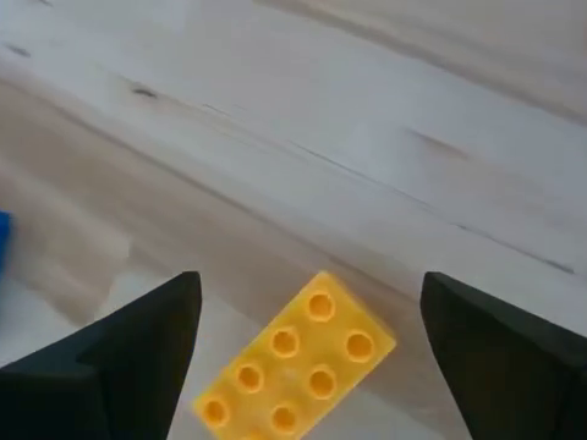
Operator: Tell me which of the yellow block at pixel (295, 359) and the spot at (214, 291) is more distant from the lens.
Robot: spot at (214, 291)
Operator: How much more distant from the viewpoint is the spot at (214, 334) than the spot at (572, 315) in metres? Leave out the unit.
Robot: 0.027
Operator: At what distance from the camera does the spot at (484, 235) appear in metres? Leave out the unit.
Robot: 0.133
